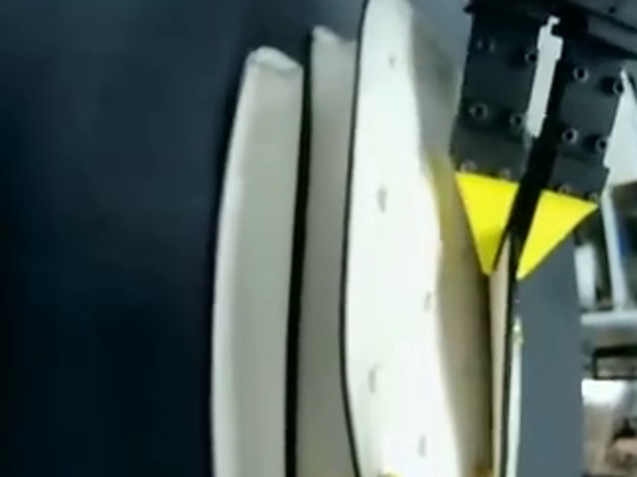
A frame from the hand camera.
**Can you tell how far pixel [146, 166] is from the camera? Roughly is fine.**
Roughly 12 cm

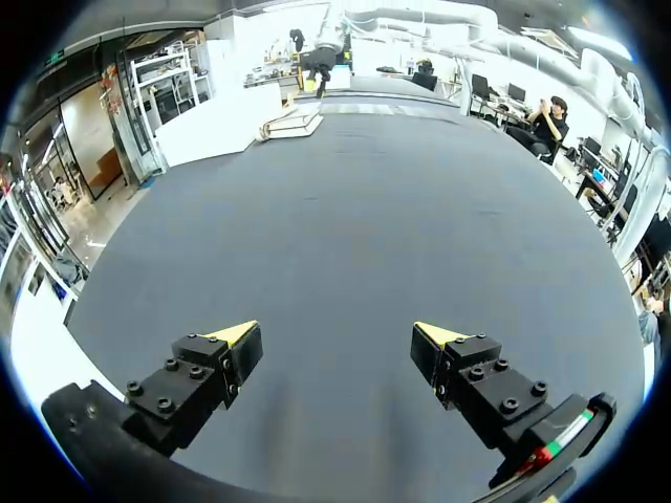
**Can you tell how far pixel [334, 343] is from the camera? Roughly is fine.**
Roughly 20 cm

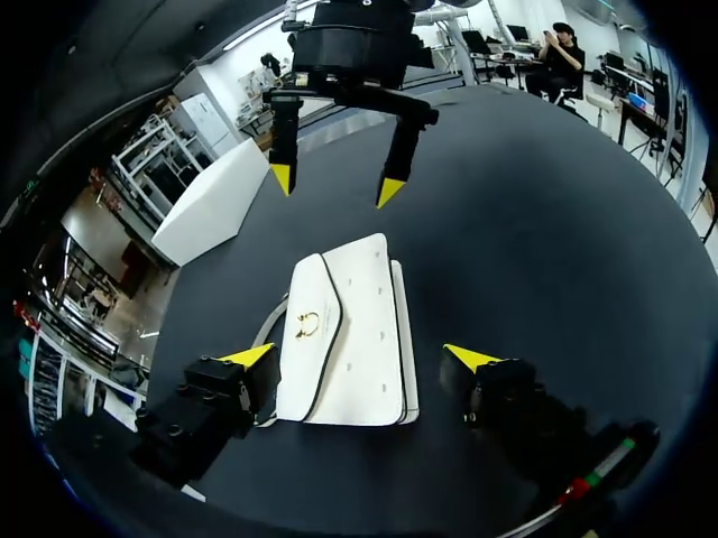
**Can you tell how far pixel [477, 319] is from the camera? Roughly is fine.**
Roughly 23 cm

